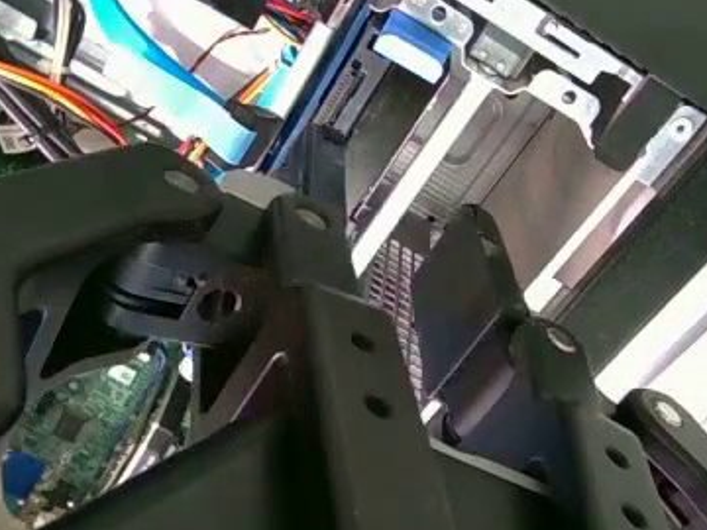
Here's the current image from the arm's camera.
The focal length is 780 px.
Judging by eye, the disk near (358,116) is 19.2 centimetres from the camera.
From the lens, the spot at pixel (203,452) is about 7.7 centimetres away.
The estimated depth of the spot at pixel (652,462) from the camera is 11.6 centimetres.
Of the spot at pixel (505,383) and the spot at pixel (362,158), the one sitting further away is the spot at pixel (362,158).
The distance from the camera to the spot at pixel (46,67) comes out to 33.4 centimetres.
